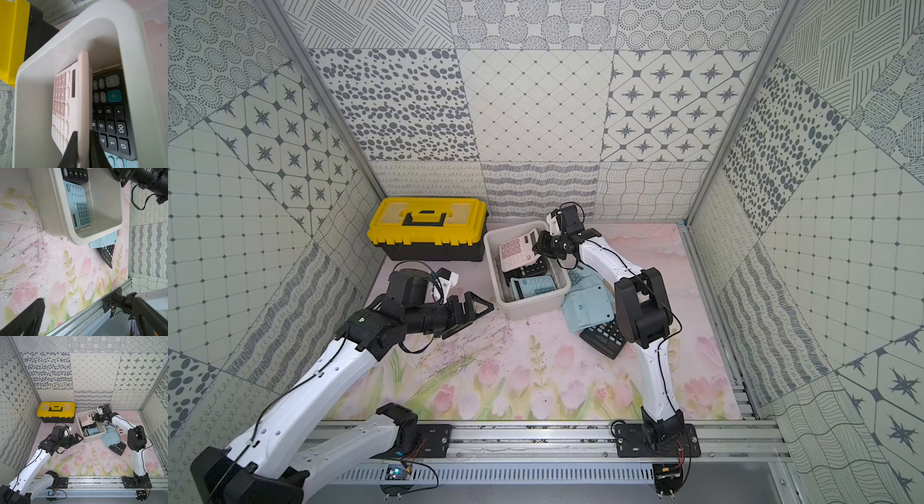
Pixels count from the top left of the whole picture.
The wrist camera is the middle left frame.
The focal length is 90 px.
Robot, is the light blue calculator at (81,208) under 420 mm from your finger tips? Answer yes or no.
yes
